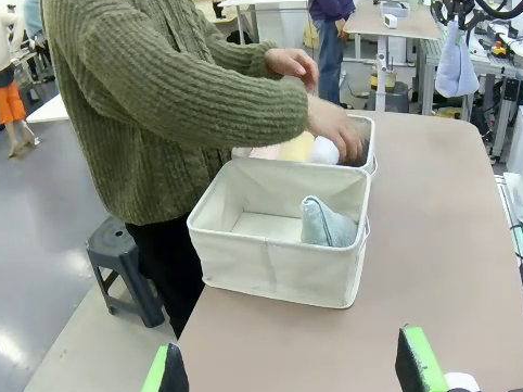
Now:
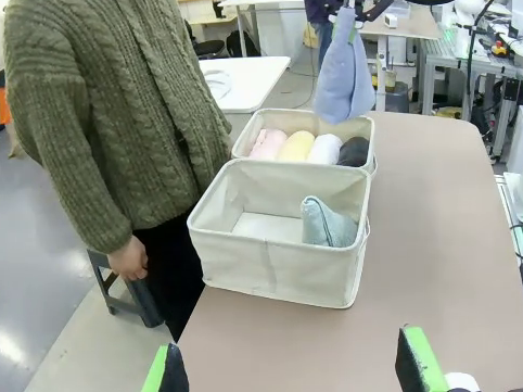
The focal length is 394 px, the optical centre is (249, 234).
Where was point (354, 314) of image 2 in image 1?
[353, 314]
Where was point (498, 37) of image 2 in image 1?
[498, 37]
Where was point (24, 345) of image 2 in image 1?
[24, 345]
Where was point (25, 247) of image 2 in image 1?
[25, 246]
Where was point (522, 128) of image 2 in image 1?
[522, 128]
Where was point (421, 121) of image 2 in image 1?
[421, 121]
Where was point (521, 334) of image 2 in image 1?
[520, 335]
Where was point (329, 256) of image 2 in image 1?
[329, 256]
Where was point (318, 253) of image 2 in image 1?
[318, 253]
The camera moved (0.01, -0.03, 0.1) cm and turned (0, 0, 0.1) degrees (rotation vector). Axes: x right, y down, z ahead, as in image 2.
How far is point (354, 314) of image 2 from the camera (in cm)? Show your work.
In image 1: (353, 314)
Lens distortion: small
Corrected for the turn = (353, 314) rotated by (0, 0, -0.1) degrees = (353, 314)
Parallax in x = 353 − 354 = -1 px, too small to triangulate
Estimated depth ≈ 63.0 cm
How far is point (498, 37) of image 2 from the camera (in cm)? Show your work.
In image 1: (498, 37)
Lens distortion: too large to triangulate
Estimated depth ≈ 194.3 cm
